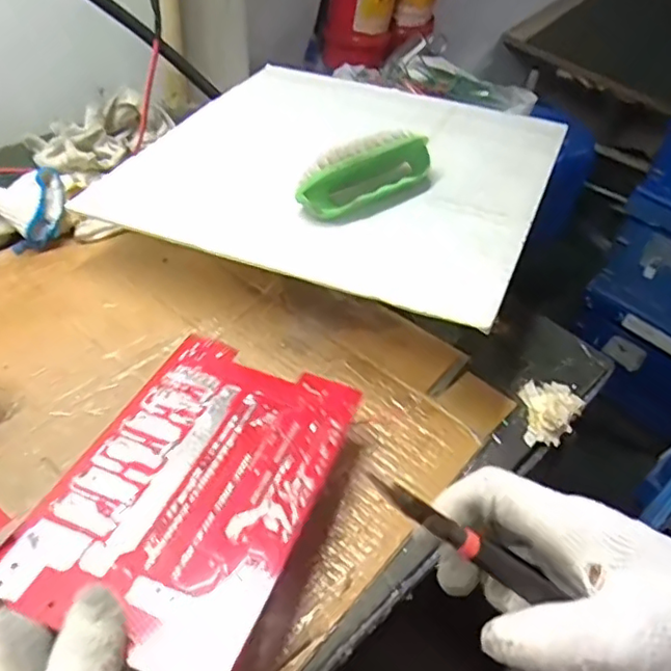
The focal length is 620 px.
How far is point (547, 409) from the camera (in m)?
0.447
